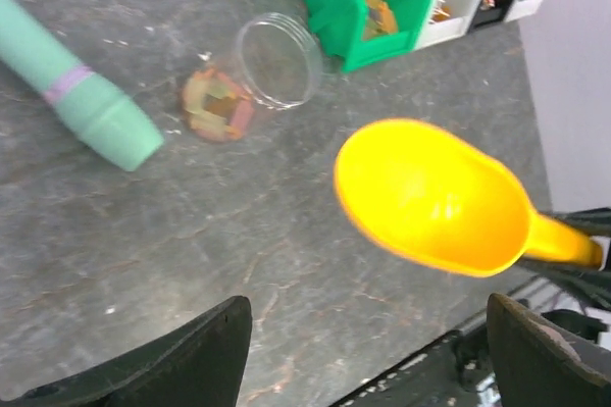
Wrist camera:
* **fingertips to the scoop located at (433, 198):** 9 cm.
